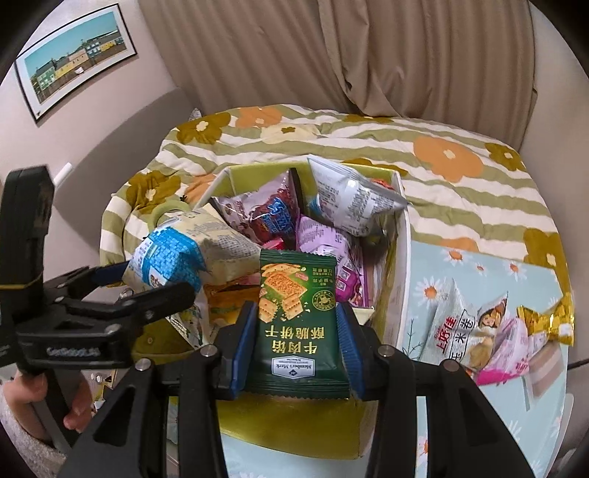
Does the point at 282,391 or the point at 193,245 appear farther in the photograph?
the point at 193,245

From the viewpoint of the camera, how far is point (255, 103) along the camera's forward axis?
1.185 metres

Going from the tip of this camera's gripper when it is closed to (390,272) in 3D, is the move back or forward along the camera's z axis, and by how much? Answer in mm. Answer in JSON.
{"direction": "forward", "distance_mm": 97}

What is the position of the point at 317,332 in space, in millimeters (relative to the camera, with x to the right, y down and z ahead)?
(11, 39, 104)

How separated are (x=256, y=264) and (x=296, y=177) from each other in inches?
6.62

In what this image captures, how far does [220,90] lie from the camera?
1.111 m

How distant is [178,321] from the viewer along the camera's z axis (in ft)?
0.533

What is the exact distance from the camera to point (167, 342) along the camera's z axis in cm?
23.5

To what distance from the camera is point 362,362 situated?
7.1 cm

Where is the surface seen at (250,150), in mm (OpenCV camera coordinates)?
(-196, -442, 912)

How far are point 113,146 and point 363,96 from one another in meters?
1.293

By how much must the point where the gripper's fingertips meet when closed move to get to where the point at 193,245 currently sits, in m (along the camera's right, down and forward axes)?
(-0.071, -0.040, 0.015)

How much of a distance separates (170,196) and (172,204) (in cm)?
6.5

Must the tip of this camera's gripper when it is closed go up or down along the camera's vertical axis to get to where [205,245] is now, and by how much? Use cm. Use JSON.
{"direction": "up", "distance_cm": 4.1}

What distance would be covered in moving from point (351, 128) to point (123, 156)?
115.2 centimetres

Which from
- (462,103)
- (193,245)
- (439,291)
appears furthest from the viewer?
(462,103)

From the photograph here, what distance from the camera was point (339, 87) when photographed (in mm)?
983

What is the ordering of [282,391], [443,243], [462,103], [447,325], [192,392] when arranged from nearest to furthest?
[192,392], [282,391], [447,325], [443,243], [462,103]

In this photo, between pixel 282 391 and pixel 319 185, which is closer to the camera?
pixel 282 391

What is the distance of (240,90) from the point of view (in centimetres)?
111.3

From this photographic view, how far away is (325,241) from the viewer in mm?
251

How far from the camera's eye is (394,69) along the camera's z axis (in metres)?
0.756

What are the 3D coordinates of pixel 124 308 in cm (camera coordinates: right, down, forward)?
(-8.4, 2.8, 8.6)

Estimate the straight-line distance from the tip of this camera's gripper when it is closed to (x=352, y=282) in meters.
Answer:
0.136

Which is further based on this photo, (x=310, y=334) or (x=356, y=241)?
(x=356, y=241)

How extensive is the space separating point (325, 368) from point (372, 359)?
3.0 centimetres

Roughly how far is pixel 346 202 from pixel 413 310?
173 mm
